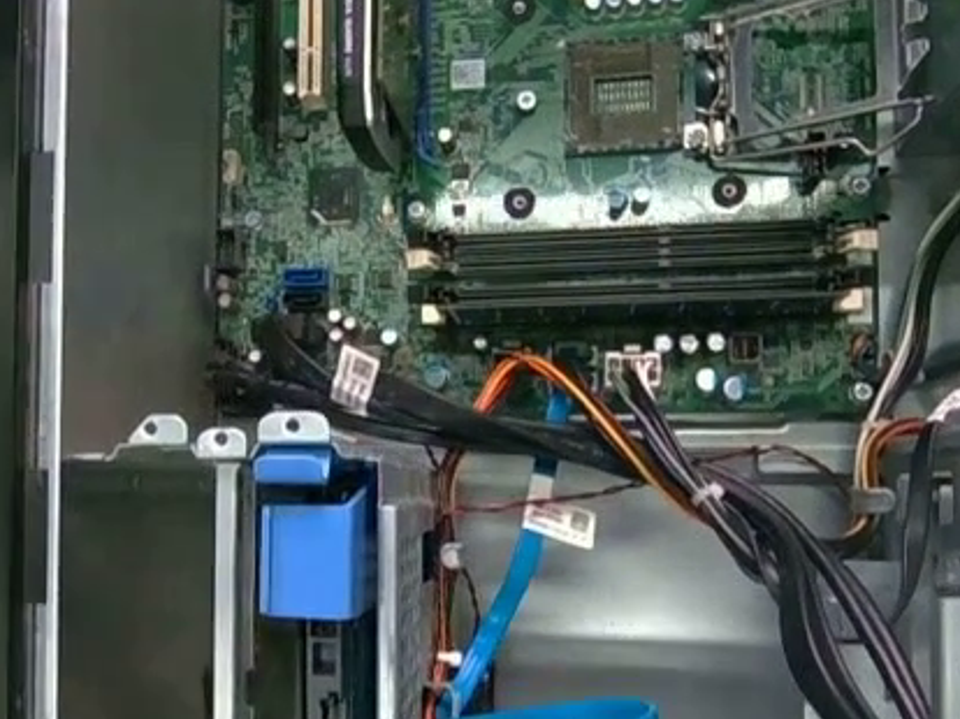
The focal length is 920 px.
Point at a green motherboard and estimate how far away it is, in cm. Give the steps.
Pixel: (636, 128)
Edges: (221, 158), (873, 158)
Size in pixels = 873 − 221 = 652 px
True size ≈ 24.2 cm
Distance = focal length × true size ÷ size in pixels = 920 × 24.2 ÷ 652 = 34.1 cm
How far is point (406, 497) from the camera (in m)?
0.26
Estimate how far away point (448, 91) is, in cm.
35.5
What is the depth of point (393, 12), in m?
0.30
